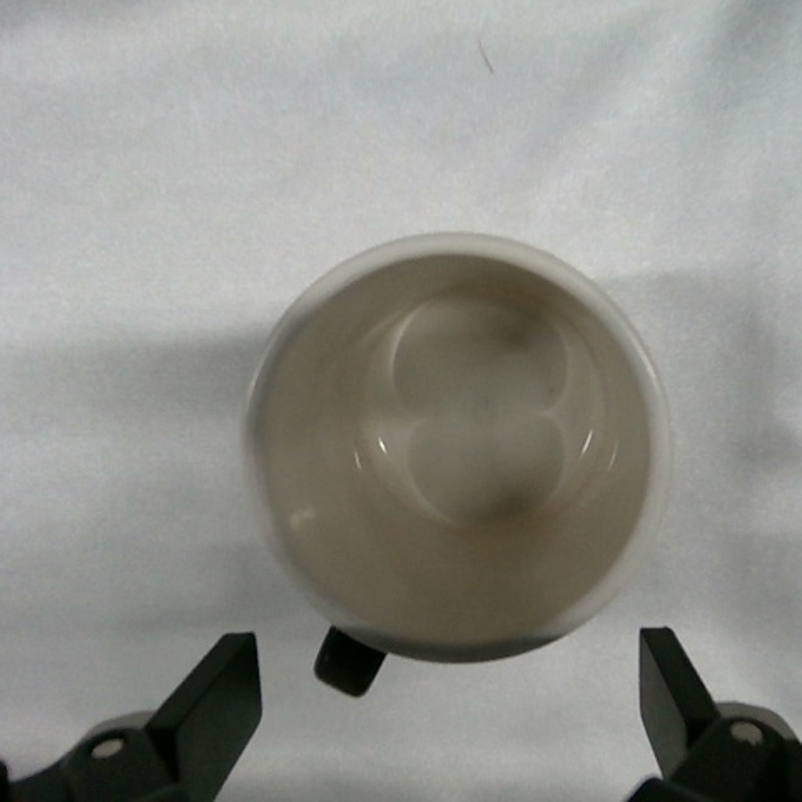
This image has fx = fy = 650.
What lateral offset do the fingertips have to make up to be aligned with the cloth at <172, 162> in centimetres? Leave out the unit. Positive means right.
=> -10.1
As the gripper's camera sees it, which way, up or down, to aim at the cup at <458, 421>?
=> up
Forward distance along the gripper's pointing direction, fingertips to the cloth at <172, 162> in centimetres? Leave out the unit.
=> 7.8
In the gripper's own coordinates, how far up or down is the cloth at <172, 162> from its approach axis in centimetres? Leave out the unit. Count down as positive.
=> -13.6
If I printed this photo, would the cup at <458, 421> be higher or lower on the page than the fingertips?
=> higher
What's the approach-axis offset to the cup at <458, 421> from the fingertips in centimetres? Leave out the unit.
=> 6.5
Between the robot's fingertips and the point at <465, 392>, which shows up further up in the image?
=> the point at <465, 392>
